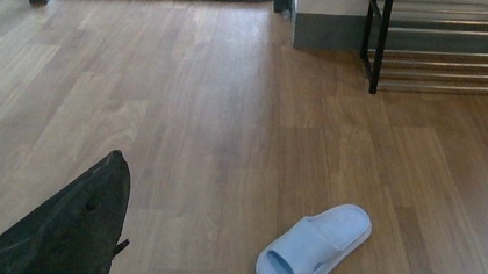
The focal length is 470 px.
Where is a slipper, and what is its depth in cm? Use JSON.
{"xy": [311, 249], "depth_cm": 64.7}
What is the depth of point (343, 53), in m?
1.186
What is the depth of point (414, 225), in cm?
73.2
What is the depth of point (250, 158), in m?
0.853
